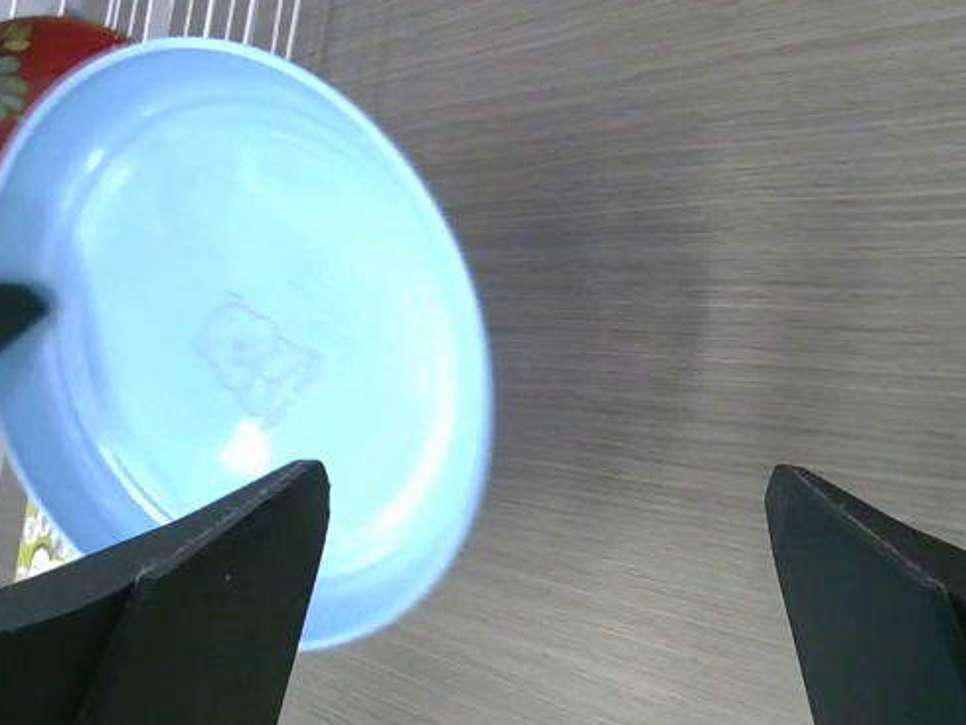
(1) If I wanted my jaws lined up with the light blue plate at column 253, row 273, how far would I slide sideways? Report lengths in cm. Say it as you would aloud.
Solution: ten centimetres left
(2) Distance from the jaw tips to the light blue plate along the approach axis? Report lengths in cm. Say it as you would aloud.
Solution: eleven centimetres
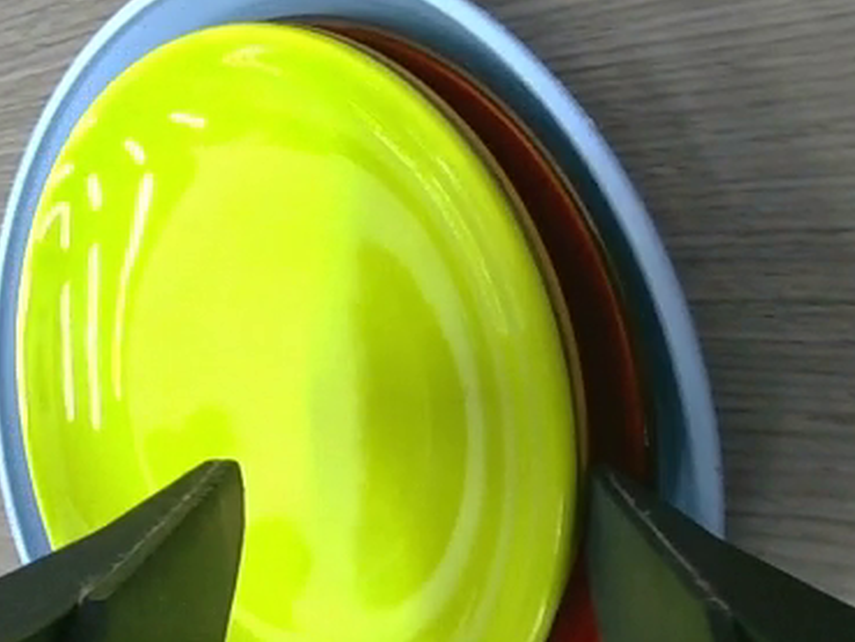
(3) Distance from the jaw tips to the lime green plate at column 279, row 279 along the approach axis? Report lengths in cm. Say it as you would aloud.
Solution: four centimetres
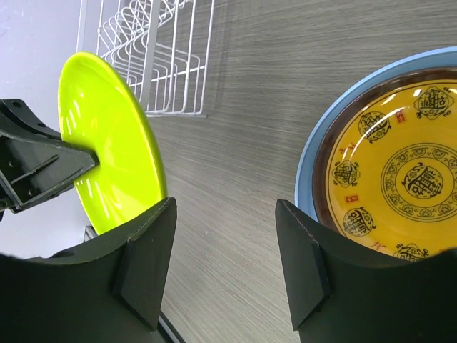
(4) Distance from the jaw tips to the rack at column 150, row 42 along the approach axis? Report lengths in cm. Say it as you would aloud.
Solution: twenty-three centimetres
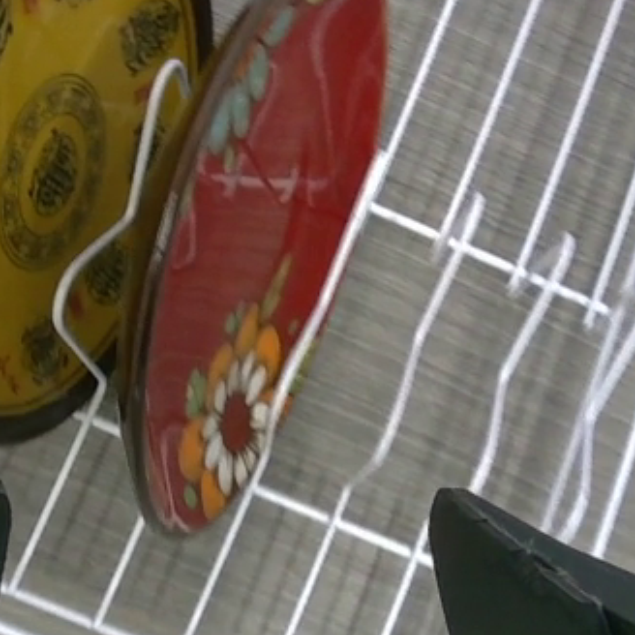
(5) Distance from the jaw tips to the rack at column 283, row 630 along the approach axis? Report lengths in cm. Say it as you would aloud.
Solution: three centimetres
